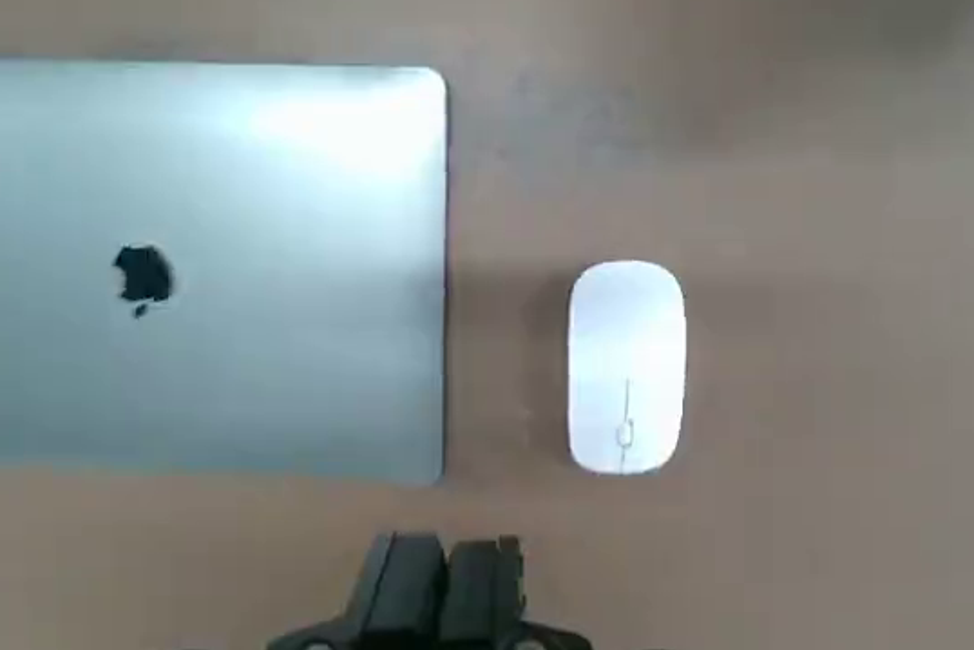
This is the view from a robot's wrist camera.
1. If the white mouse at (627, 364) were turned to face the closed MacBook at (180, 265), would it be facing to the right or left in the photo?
Left
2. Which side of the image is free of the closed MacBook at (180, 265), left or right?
Right
